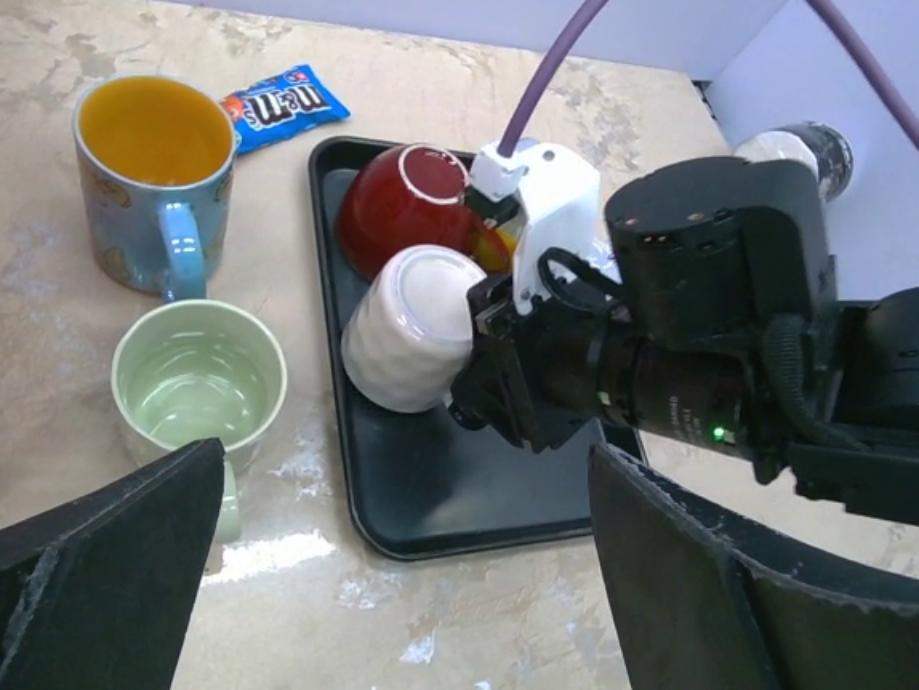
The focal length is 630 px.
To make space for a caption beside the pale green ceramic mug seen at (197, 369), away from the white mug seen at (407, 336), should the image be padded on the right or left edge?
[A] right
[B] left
[B] left
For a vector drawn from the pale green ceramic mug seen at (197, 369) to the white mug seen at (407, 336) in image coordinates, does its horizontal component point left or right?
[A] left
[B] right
[B] right
